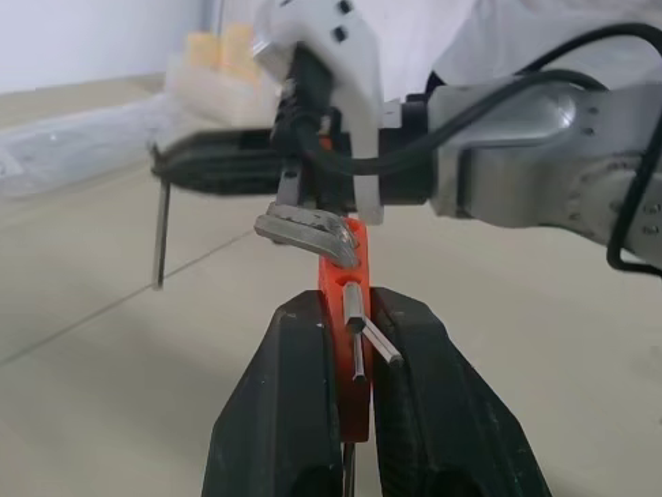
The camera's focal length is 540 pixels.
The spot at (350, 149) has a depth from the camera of 21.4 cm.
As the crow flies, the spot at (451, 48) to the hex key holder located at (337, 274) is 88.1 cm.
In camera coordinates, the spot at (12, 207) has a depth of 41.7 cm.
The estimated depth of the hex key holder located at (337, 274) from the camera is 9.0 cm.
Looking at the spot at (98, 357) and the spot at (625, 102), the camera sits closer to the spot at (625, 102).
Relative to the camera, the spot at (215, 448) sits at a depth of 6.4 cm.
